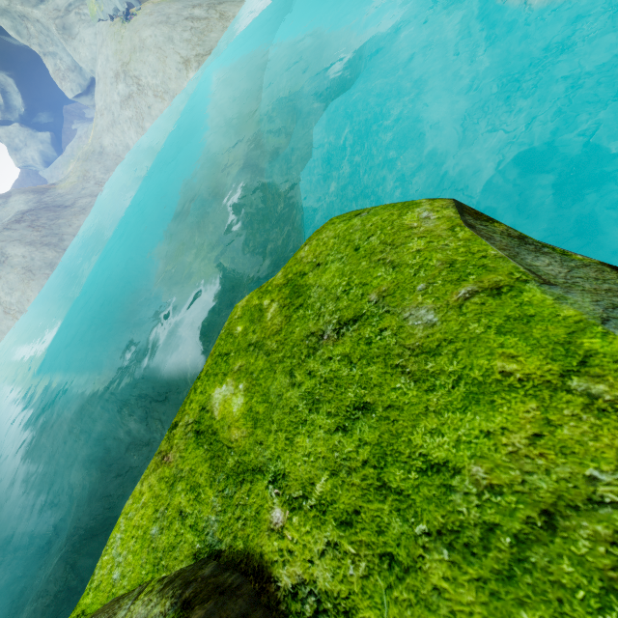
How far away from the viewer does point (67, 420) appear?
21.7m

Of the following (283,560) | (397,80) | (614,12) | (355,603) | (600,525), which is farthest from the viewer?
(397,80)

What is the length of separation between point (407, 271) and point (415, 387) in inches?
15.4

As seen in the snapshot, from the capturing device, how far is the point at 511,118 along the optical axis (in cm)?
556

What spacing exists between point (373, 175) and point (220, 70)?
29259mm

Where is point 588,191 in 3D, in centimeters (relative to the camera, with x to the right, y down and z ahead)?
(379, -159, 419)

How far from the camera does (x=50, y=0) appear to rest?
114 ft

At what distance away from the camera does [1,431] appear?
2645cm

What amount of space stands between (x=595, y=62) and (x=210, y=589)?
7.82 m

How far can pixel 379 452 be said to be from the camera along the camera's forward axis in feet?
3.12

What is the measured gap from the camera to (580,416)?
701mm

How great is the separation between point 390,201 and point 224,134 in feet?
80.0

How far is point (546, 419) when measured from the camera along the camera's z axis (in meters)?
0.72

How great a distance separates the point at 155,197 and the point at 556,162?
29.3 metres

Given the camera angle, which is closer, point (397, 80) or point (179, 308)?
point (397, 80)

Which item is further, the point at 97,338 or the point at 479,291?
the point at 97,338

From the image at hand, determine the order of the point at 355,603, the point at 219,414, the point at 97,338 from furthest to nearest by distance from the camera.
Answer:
the point at 97,338, the point at 219,414, the point at 355,603

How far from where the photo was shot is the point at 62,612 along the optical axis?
14.9m

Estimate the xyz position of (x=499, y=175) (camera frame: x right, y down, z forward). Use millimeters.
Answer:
(3337, -2340, 5406)

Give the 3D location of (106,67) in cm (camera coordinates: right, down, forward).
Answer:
(-2154, -2576, 3291)

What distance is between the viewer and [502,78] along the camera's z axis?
595 cm

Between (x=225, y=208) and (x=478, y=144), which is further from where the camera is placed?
(x=225, y=208)

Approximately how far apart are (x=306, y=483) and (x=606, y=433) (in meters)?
0.83
